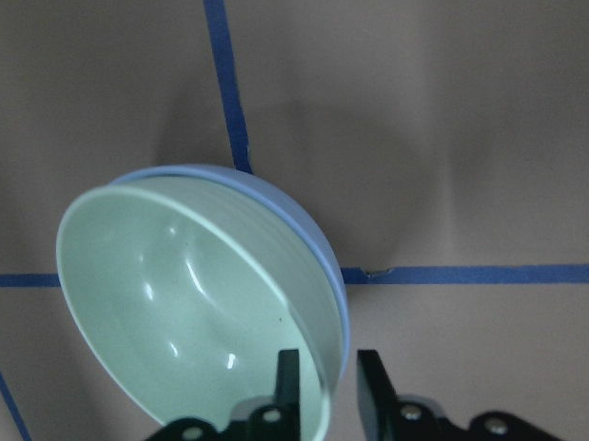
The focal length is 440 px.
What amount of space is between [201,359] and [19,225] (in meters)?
0.149

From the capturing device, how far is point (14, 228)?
28.2 centimetres

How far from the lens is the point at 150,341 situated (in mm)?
235

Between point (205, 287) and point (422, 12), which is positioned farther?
point (205, 287)

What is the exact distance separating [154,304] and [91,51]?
133mm

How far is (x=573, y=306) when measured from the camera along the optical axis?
0.208m

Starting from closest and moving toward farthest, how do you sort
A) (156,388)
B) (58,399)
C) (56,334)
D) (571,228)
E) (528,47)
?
(528,47) < (571,228) < (156,388) < (56,334) < (58,399)

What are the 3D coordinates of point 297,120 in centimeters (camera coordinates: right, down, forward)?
(0.1, -4.7, 20.8)

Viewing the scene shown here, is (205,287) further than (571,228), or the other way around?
(205,287)

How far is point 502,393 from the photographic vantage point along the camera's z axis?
0.770 ft

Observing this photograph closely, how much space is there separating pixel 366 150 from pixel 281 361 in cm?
10.5

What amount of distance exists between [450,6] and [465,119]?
0.150ft

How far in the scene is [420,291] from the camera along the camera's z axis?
225mm

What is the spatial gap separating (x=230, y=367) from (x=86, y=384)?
0.151 m

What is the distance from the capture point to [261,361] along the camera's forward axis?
234 millimetres

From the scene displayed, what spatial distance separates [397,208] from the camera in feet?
0.696

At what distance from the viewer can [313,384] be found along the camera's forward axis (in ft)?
0.598

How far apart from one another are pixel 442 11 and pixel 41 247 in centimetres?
26.5

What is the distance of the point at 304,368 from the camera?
0.194 m

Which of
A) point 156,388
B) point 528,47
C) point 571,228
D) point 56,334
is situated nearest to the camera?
point 528,47

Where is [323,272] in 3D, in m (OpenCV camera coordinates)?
(0.011, 0.020, 0.170)

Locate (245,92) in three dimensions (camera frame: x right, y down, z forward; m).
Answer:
(-0.023, -0.061, 0.210)

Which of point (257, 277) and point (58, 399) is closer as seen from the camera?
point (257, 277)
